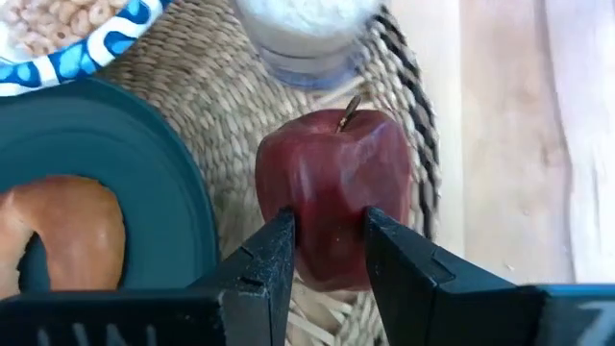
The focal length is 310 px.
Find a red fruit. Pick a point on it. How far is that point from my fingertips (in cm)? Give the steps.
Where the fingertips would meet: pixel (335, 224), depth ≈ 10.9 cm
Red fruit: pixel (332, 172), depth ≈ 10.0 cm
Forward = object depth − fingertip depth = 10.0 − 10.9 = -0.9 cm
Right of the fingertips ≈ -0.2 cm
Down from the fingertips ≈ -1.8 cm
Total distance = √(forward² + right² + down²) = √((-0.9)² + (-0.2)² + (-1.8)²) = 2.0 cm
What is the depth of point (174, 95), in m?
0.188
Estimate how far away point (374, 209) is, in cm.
10.4
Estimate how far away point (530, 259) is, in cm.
16.4
